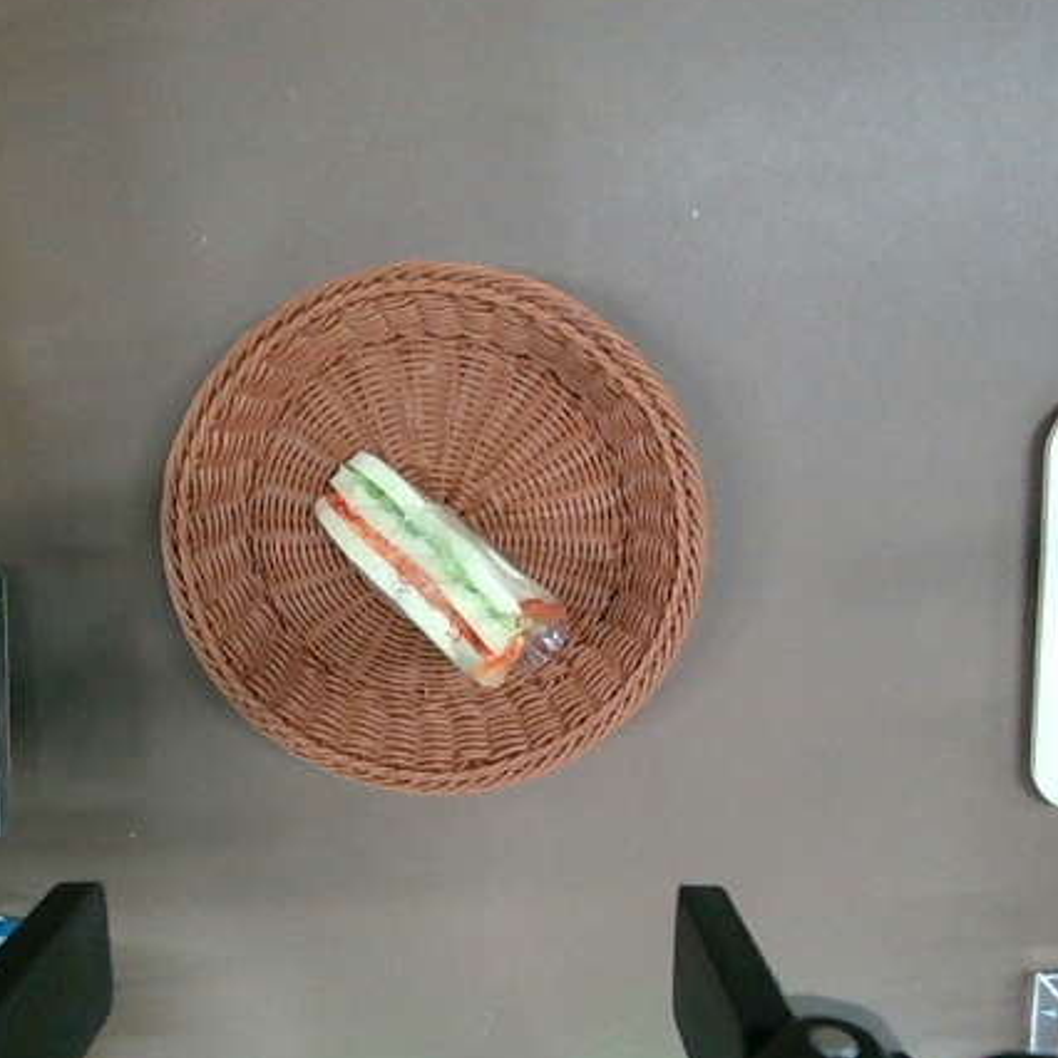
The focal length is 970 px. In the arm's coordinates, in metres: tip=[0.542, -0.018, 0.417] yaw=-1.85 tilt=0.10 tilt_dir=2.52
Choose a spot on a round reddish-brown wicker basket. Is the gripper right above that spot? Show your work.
Round reddish-brown wicker basket: at (239, 453)
Where the gripper would land: (468, 502)
Gap right in the image ≈ -0.127 m
Gap up in the image ≈ 0.031 m
Image right, in the arm's axes = (cos(yaw), sin(yaw)) = (cos(-1.85), sin(-1.85)) = (-0.276, -0.961)
Image up, in the arm's axes = (-sin(yaw), cos(yaw)) = (0.961, -0.276)
Move = gap right × image right + gap up × image up = -0.127 × (-0.276, -0.961) + 0.031 × (0.961, -0.276) = (0.065, 0.113) m
Goal = tip + move = (0.542, -0.018) + (0.065, 0.113) = (0.607, 0.095) m
Length of the move = √(0.065² + 0.113²) = 0.130 m
Lined up (within 0.02 m)? 0.130 ≥ 0.02, so no
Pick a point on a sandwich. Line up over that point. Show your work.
Sandwich: at (443, 572)
Where the gripper would land: (468, 502)
Gap right in the image ≈ -0.010 m
Gap up in the image ≈ -0.022 m
Image right, in the arm's axes = (cos(yaw), sin(yaw)) = (cos(-1.85), sin(-1.85)) = (-0.276, -0.961)
Image up, in the arm's axes = (-sin(yaw), cos(yaw)) = (0.961, -0.276)
Move = gap right × image right + gap up × image up = -0.010 × (-0.276, -0.961) + (-0.022) × (0.961, -0.276) = (-0.018, 0.016) m
Goal = tip + move = (0.542, -0.018) + (-0.018, 0.016) = (0.524, -0.002) m
Length of the move = √((-0.018)² + 0.016²) = 0.024 m
Already lined up (within 0.02 m)? 0.024 ≥ 0.02, so no
